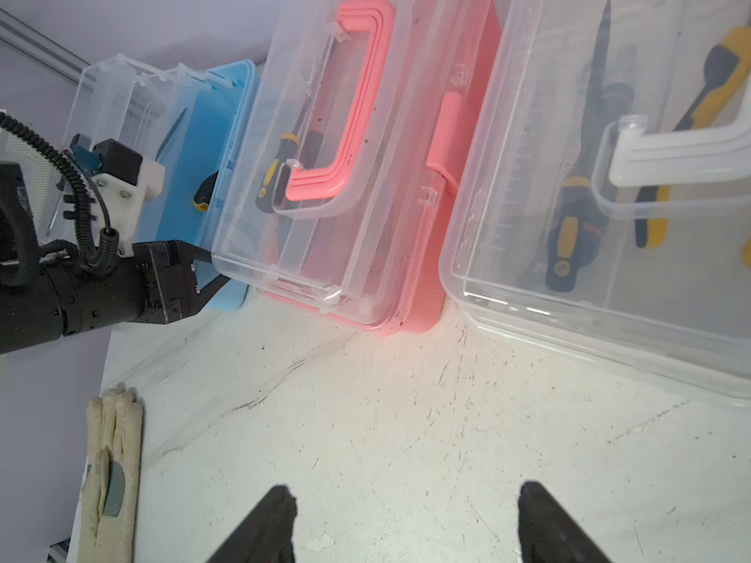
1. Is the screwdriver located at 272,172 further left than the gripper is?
yes
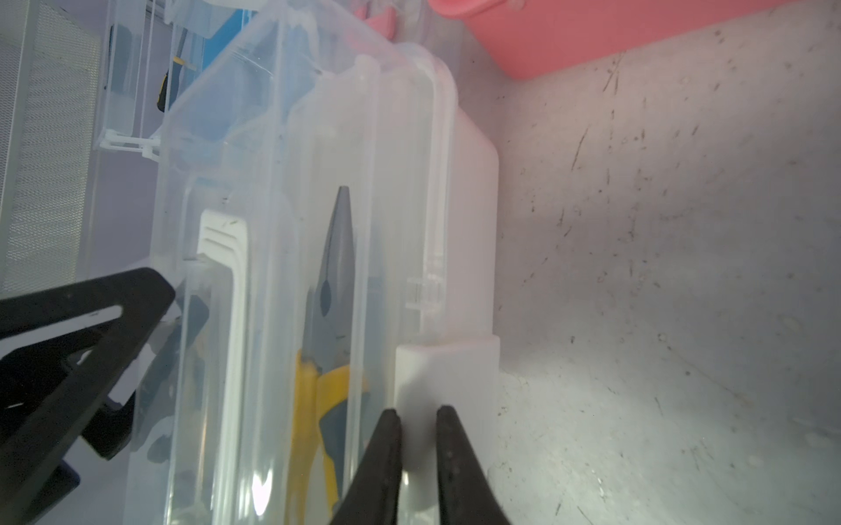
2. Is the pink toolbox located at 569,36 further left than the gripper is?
no
